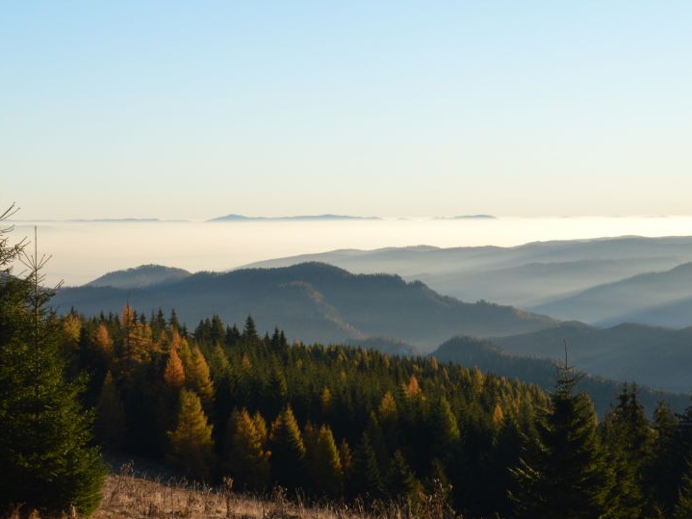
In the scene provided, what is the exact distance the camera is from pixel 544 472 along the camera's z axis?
86.6 ft

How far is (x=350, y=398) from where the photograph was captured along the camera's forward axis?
76299 millimetres

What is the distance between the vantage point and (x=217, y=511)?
48.7 ft

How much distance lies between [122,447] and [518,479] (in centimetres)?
5094

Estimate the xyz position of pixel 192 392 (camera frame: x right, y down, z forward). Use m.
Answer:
(-13.47, 11.54, 59.95)

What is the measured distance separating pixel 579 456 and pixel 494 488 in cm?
4014

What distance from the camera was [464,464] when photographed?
66.7m

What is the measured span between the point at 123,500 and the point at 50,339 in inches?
182

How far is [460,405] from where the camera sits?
260 feet

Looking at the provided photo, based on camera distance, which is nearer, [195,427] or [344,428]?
[195,427]

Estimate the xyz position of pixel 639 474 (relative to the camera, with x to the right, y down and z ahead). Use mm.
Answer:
(17934, 13156, 44953)

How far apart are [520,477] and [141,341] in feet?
183

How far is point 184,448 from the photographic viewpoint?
58.6 m

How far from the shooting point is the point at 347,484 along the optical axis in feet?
214

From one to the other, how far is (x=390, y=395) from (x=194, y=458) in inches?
946

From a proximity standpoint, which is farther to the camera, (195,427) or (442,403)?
(442,403)

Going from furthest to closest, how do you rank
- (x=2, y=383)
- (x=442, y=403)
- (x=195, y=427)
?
(x=442, y=403)
(x=195, y=427)
(x=2, y=383)

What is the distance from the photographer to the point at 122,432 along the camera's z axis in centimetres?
6691

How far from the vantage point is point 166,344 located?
7528 centimetres

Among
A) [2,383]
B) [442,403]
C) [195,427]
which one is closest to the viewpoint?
[2,383]

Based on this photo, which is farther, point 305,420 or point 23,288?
point 305,420

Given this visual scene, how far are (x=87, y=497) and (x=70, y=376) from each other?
66.5 m

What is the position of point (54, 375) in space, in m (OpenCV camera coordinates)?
(-6.14, 2.44, 14.27)
